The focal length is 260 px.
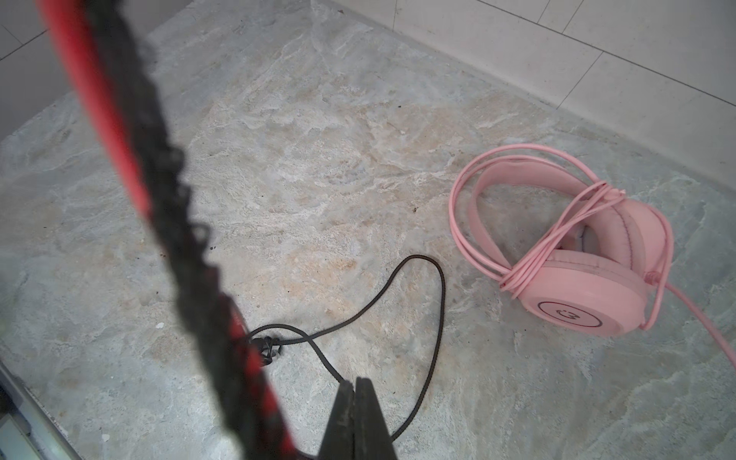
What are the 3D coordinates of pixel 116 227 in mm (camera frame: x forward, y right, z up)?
(356, -328, 26)

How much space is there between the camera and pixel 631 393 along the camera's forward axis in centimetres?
28.5

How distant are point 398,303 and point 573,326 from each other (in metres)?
0.189

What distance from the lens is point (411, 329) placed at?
30.8cm

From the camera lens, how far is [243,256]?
340 mm

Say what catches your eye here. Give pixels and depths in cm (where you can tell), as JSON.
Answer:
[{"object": "cable", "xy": [443, 287]}, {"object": "pink headphones", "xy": [577, 255], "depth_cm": 24.2}]

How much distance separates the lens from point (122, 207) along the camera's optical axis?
0.367m

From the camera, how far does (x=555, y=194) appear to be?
1.209 feet

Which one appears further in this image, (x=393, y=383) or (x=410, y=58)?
(x=410, y=58)

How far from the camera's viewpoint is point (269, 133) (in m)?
0.408

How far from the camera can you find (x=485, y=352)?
299mm

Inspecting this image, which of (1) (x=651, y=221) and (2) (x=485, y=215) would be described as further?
(2) (x=485, y=215)

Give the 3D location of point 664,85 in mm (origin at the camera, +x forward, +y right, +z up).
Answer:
(356, 423, 209)

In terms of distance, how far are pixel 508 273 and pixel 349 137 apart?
0.934 feet

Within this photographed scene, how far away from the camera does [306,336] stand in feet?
1.005

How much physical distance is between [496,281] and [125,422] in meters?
0.451

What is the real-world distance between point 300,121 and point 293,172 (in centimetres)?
9.2
